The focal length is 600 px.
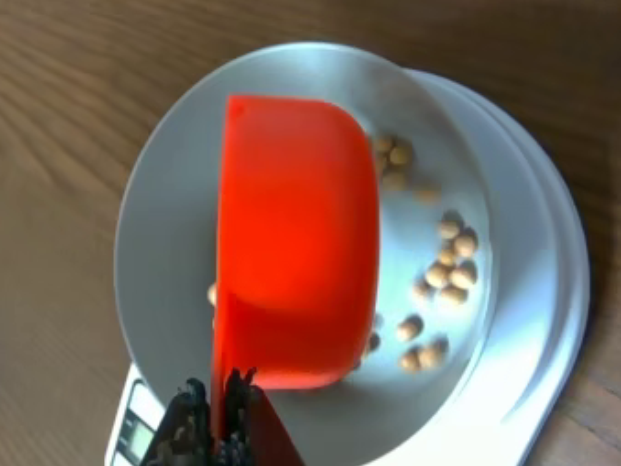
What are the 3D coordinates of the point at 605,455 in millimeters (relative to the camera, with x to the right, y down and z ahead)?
(89, 69, 203)

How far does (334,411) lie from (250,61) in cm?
10.8

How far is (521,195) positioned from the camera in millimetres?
183

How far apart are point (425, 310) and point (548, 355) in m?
0.036

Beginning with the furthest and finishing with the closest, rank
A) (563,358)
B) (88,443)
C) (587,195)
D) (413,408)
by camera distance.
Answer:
(88,443)
(587,195)
(563,358)
(413,408)

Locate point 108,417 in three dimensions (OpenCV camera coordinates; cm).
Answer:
(-10.6, 9.7, 30.1)

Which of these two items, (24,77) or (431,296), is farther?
(24,77)

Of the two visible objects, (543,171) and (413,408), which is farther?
(543,171)

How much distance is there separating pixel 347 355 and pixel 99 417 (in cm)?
24.1

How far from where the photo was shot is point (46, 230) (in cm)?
33.7

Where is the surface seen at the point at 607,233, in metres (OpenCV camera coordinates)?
(0.092, 0.000, 0.208)

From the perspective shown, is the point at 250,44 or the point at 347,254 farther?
the point at 250,44

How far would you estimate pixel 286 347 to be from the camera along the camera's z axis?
10.3 cm

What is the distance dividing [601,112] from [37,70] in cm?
31.0

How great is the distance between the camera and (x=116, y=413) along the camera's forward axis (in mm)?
299

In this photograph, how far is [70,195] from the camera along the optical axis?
12.96 inches

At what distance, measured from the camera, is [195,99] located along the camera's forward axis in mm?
185

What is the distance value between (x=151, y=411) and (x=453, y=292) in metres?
0.151

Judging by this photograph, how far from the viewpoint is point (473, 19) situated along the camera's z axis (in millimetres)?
233

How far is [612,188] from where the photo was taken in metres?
0.208

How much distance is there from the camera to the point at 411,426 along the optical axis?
152 millimetres

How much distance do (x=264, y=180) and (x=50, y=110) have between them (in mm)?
292

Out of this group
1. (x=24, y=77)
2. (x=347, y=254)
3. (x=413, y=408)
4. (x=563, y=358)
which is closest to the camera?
(x=347, y=254)
